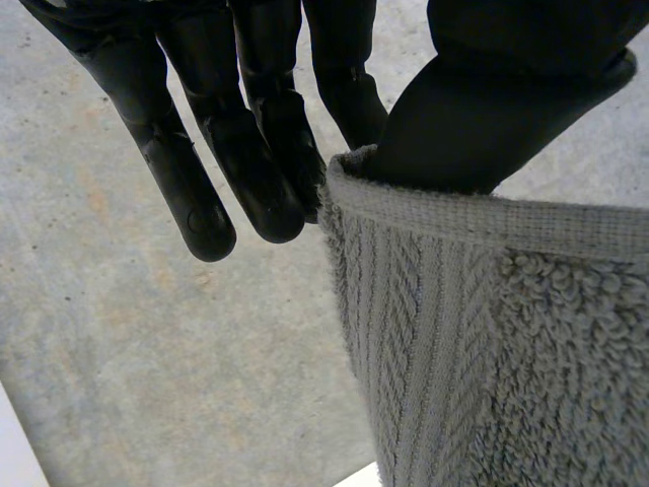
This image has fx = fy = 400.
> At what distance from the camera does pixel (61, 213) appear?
0.614 m.
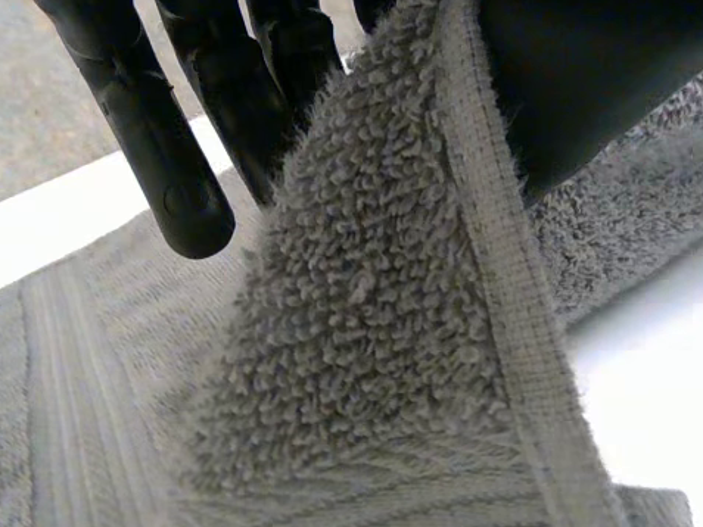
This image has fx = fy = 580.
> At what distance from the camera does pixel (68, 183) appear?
0.584 m.
